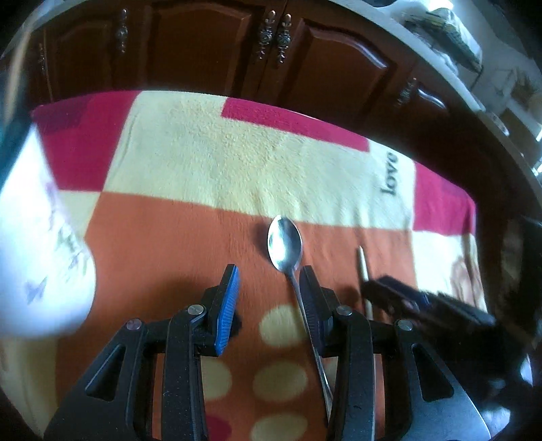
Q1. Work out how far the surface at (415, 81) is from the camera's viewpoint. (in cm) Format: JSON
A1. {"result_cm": 40.8}

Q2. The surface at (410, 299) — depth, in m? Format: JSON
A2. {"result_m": 0.129}

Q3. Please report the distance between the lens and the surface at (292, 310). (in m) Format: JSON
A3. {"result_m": 0.143}

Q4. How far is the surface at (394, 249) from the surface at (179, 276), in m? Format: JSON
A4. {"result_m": 0.213}

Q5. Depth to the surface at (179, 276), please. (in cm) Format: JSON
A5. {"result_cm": 13.5}

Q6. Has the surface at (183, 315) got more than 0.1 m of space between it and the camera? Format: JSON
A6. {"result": false}

